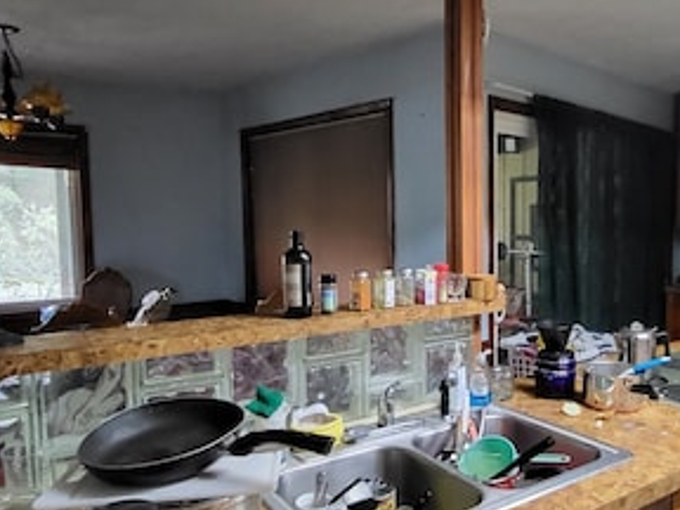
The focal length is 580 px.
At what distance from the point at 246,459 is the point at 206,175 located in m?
2.89

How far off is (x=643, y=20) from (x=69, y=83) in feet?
9.61

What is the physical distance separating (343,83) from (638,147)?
2.00 metres

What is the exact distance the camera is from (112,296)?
3.07 metres

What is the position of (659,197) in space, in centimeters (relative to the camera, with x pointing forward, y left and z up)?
(386, -234, 42)

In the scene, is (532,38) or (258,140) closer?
(532,38)

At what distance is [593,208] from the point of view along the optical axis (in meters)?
3.26

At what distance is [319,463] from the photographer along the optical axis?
4.24 ft

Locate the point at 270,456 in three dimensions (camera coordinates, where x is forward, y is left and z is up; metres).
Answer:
(1.04, 0.11, -0.36)

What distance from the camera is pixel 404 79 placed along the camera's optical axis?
2.86 meters

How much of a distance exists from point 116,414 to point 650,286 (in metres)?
3.76

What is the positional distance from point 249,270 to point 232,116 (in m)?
0.97

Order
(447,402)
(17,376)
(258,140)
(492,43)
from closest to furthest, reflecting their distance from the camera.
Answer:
(17,376) → (447,402) → (492,43) → (258,140)

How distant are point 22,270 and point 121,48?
117cm

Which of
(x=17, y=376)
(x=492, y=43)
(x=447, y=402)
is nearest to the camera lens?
(x=17, y=376)

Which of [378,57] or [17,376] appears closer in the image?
[17,376]

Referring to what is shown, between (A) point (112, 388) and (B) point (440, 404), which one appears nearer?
(A) point (112, 388)

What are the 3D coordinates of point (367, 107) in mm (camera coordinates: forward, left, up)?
(3057, -179, 774)

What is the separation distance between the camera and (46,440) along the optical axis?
1202 mm

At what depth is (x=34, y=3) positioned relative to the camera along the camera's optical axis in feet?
8.30

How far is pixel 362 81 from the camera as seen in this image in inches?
122

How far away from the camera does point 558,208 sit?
9.94 feet

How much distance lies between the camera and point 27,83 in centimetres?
316
